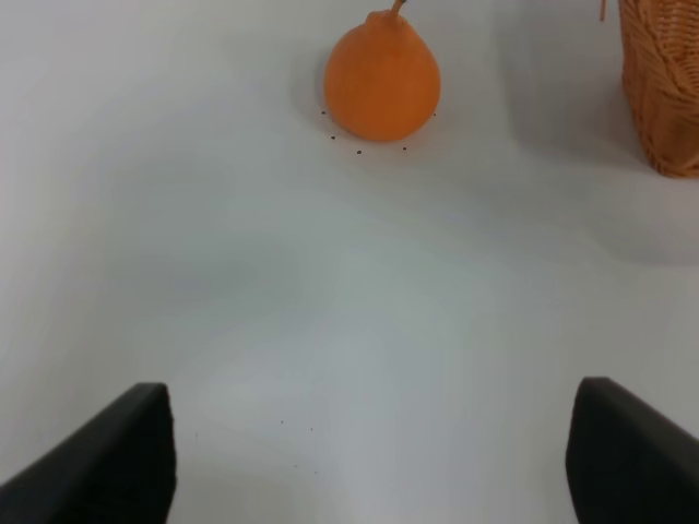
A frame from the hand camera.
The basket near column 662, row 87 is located 38.4 cm from the end effector's fingertips.
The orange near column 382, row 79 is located 36.0 cm from the end effector's fingertips.
